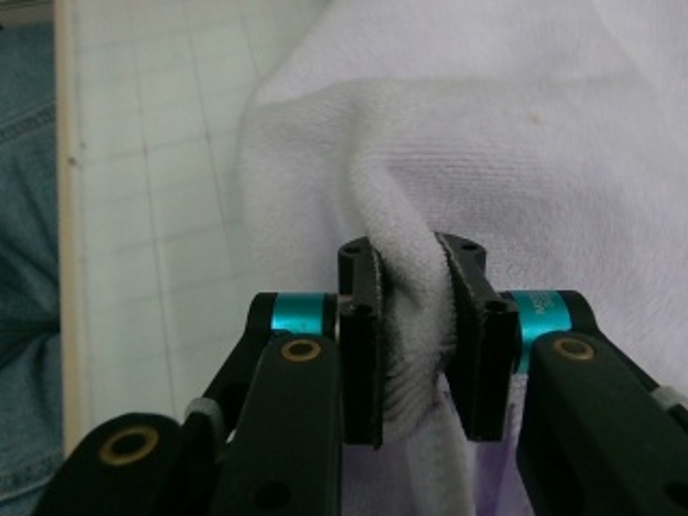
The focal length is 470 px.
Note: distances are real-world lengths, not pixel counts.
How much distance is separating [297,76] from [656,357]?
0.142 metres

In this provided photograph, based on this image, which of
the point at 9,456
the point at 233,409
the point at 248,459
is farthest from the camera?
the point at 9,456

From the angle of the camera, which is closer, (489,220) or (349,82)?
(489,220)

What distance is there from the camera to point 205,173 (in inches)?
6.69

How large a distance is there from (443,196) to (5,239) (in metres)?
0.282

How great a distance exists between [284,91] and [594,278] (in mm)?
116

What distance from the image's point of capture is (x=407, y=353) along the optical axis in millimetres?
94

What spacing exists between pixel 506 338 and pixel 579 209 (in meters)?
0.073

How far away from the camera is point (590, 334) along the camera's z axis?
3.00 inches

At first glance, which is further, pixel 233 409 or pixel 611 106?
pixel 611 106

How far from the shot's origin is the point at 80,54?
0.645ft

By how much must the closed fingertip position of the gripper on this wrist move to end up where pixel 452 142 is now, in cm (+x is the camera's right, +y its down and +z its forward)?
(1.8, -3.9, 1.9)

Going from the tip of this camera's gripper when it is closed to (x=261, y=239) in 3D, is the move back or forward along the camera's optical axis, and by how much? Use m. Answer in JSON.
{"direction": "forward", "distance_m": 0.031}

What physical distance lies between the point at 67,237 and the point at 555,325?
0.508 ft

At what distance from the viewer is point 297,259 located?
5.38 inches

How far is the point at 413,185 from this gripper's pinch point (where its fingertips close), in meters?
0.030

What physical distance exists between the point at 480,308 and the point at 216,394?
44mm

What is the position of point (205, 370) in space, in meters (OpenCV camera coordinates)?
(-0.041, 0.034, 0.141)

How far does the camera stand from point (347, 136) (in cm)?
14.0

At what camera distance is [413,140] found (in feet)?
0.420

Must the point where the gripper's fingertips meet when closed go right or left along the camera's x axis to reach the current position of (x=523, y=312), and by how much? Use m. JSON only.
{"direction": "right", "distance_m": 0.019}

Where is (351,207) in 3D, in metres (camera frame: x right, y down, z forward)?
(0.002, -0.014, 0.126)

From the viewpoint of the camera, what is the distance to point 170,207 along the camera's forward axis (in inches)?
6.48

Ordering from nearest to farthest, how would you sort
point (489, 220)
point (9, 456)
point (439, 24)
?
point (489, 220) < point (439, 24) < point (9, 456)

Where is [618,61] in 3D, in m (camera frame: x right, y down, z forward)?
(0.107, -0.077, 0.177)

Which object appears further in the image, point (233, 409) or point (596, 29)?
point (596, 29)

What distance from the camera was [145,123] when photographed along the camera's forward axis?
7.11 inches
